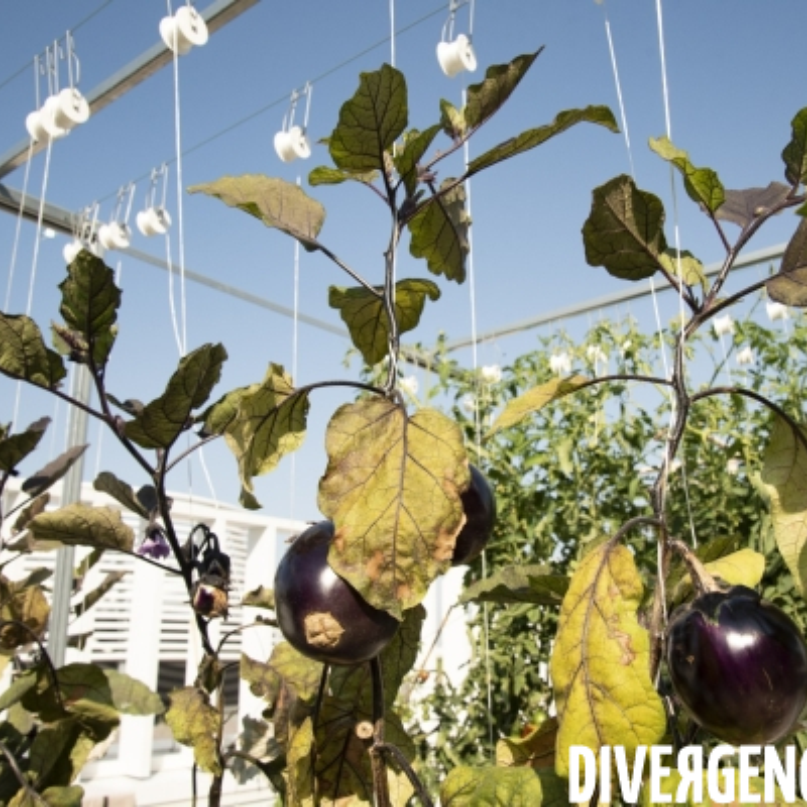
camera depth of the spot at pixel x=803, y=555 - 31.4 in
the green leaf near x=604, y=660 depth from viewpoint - 27.4 in
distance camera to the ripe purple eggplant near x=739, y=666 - 27.0 in
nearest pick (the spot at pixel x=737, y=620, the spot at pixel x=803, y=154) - the spot at pixel x=737, y=620
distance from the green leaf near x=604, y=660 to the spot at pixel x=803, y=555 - 7.9 in
